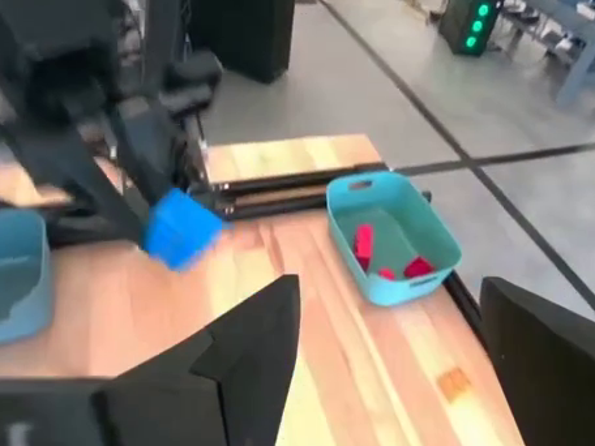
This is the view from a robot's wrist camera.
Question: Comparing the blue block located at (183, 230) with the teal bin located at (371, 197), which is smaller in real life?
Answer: the blue block

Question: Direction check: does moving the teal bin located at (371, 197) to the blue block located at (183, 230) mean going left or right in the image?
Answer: left

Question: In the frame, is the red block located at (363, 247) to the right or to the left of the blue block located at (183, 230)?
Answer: right

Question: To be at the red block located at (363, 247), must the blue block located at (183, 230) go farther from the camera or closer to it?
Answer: farther

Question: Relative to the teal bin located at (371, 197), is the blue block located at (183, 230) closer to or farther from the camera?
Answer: closer

